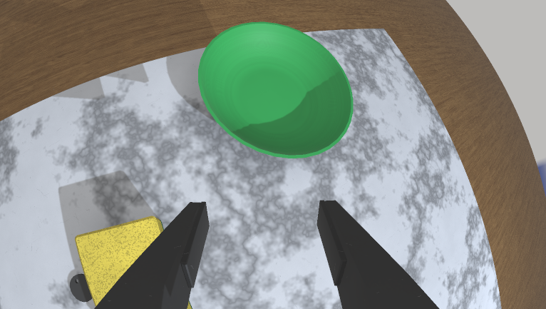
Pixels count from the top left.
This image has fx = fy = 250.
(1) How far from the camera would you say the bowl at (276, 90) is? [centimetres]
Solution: 28.1
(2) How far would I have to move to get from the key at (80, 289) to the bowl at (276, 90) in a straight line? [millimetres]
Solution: 287
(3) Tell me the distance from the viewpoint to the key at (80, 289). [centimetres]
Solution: 15.5
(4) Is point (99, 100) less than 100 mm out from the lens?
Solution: no
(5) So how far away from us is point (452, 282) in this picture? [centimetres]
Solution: 28.2
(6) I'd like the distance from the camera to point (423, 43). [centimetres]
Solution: 188.2
